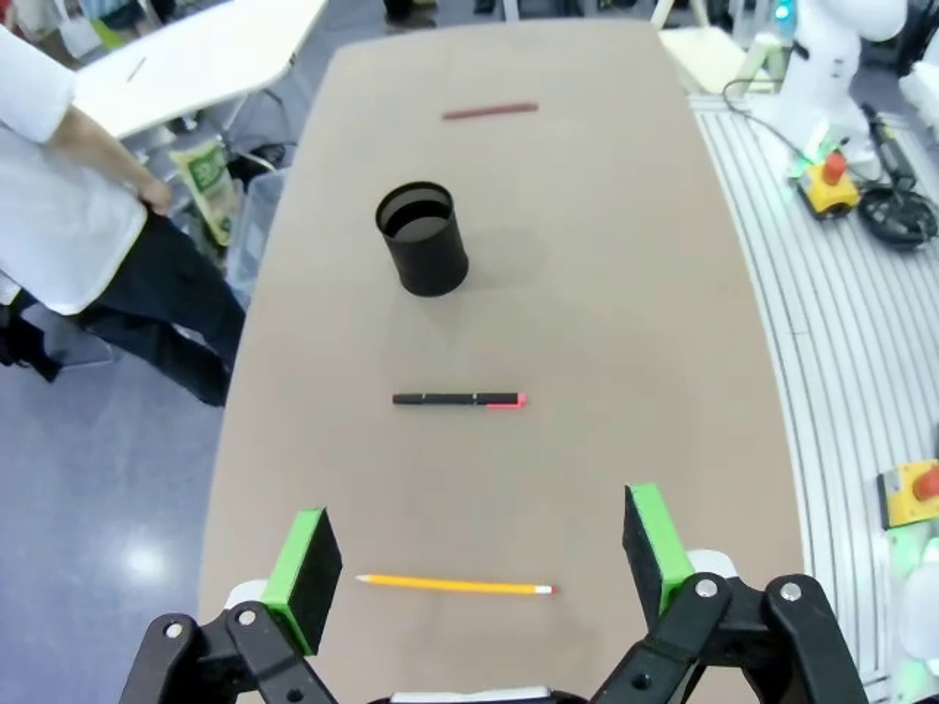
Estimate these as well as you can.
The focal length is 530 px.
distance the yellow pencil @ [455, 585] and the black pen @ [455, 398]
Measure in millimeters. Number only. 182
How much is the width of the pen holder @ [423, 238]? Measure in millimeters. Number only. 75
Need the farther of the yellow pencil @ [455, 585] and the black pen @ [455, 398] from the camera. black pen
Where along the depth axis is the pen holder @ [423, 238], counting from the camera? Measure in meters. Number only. 0.557
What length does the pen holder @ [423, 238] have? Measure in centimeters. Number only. 13.0
